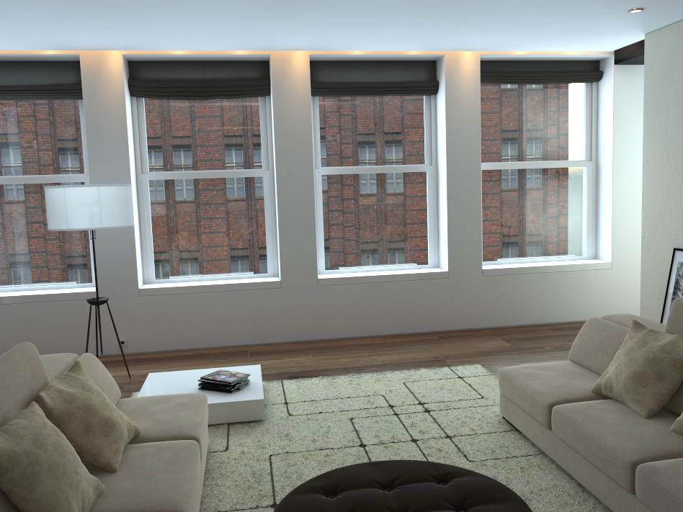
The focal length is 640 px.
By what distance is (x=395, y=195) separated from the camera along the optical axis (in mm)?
7200

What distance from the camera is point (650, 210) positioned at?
6127 mm

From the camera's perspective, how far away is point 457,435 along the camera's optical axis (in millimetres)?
4118

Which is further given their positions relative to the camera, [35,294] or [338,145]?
[338,145]

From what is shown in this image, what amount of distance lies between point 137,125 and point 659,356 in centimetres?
541

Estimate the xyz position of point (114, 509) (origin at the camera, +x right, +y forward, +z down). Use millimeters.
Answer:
(-909, 2569, 1015)

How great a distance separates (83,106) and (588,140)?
18.6ft

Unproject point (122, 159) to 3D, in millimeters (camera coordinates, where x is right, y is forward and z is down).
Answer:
(-2184, 6397, -961)

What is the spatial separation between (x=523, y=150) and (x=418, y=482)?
5.44 meters

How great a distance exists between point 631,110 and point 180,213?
203 inches

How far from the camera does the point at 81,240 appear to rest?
6739mm

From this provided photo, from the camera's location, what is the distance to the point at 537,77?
7192 millimetres

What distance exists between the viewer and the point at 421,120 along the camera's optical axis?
23.6ft

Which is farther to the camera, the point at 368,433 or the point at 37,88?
the point at 37,88

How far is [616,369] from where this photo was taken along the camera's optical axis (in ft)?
11.8

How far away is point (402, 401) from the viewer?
4.77 m

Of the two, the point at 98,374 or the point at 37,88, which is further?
the point at 37,88

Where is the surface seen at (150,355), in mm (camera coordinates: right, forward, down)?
(-1939, 6530, 1012)

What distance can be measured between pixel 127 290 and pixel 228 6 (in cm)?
313

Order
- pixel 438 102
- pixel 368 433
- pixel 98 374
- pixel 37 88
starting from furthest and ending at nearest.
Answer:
pixel 438 102, pixel 37 88, pixel 368 433, pixel 98 374

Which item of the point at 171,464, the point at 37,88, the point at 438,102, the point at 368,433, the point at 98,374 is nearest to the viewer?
the point at 171,464

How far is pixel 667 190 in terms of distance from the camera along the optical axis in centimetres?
586

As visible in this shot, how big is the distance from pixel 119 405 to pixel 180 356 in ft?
8.65
